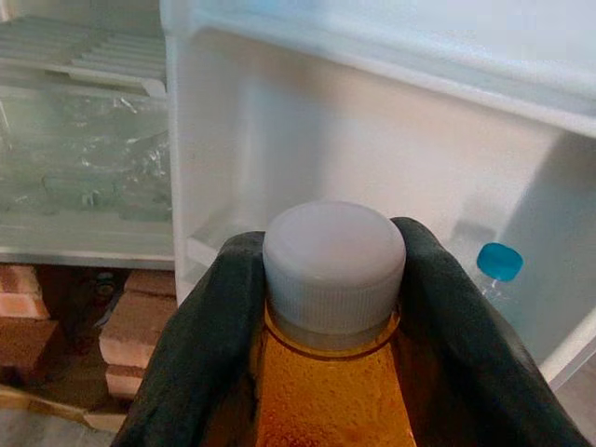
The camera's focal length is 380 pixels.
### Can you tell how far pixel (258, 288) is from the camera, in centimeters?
approximately 6.8cm

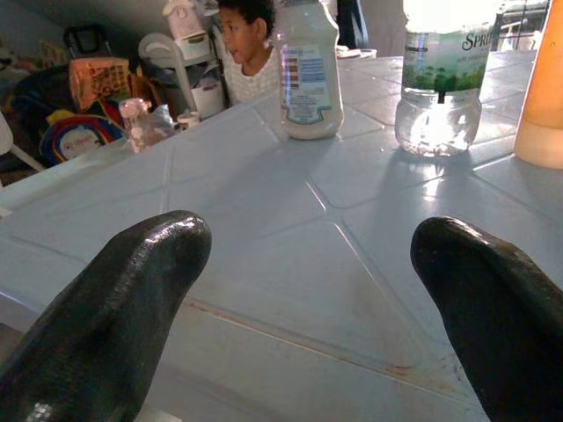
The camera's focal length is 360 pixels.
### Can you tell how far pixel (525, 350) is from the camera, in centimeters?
approximately 6.4cm

